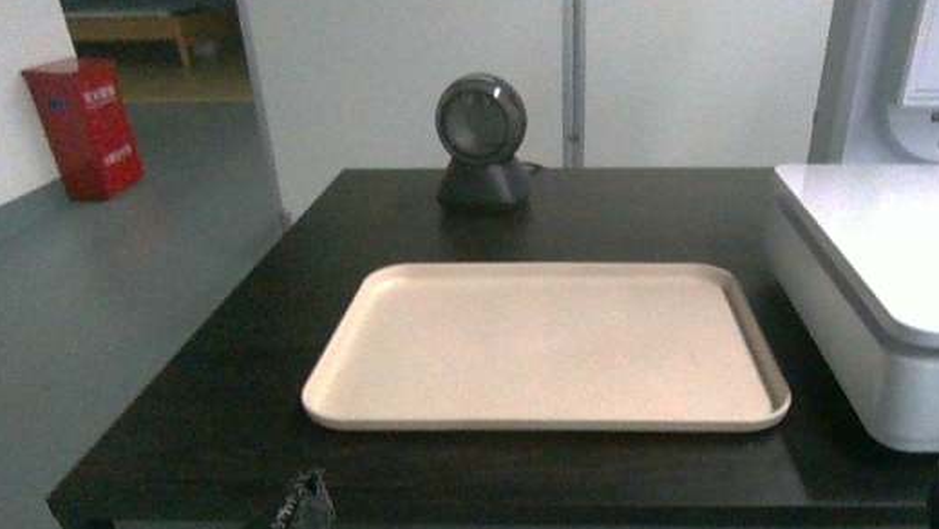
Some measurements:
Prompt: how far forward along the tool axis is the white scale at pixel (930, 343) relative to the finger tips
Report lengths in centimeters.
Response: 23.3 cm.

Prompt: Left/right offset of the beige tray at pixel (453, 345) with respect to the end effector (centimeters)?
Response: Left 8.2 cm.

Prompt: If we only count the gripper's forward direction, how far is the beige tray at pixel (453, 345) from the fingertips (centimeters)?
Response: 37.5 cm.

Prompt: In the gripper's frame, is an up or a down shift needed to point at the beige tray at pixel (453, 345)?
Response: Down.

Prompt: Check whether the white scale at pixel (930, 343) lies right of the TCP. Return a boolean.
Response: True

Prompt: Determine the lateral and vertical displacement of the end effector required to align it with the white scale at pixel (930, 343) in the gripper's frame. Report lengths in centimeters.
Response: Right 17.7 cm, down 11.4 cm.

